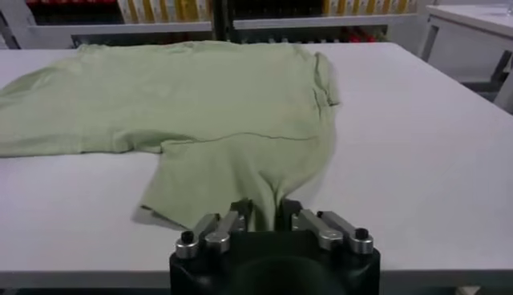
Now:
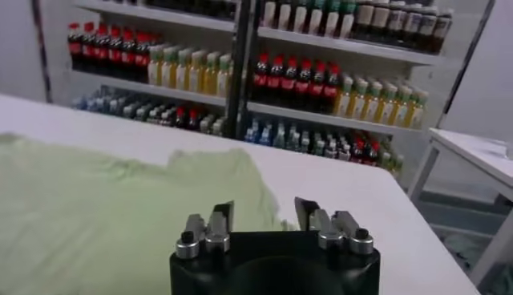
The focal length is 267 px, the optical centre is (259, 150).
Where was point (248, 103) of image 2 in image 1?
[234, 21]
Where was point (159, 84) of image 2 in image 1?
[136, 21]
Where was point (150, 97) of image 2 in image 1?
[129, 40]
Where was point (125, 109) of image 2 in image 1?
hidden
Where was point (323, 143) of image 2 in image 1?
hidden
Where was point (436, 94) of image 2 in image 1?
out of view
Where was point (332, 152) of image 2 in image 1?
hidden
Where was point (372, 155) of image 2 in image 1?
hidden
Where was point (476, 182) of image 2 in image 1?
[473, 63]
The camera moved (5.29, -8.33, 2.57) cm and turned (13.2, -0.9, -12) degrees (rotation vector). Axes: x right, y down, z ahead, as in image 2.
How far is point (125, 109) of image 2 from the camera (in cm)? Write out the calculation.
In image 1: hidden, so can't triangulate
Estimated depth ≈ 142.3 cm
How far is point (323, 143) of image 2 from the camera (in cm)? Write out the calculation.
In image 1: hidden, so can't triangulate
Estimated depth ≈ 137.5 cm
